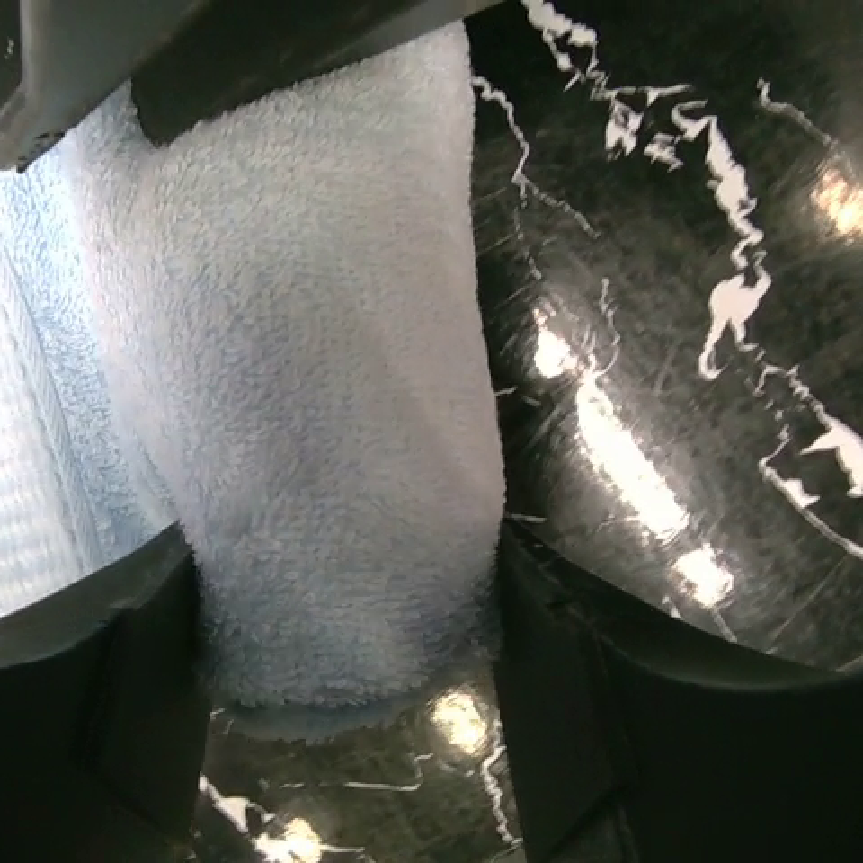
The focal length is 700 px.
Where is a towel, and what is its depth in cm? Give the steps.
Position in the image: (277, 270)
Endpoints: (264, 100), (360, 724)
Span in the image = sqrt((360 - 264)^2 + (724 - 100)^2) = 631 px
Actual span ≈ 10.7 cm
Depth = focal length * actual span / span in the image = 700 * 10.7 / 631 = 11.9 cm
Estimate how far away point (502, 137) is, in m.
0.14
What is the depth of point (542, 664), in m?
0.10
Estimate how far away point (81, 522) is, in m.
0.15
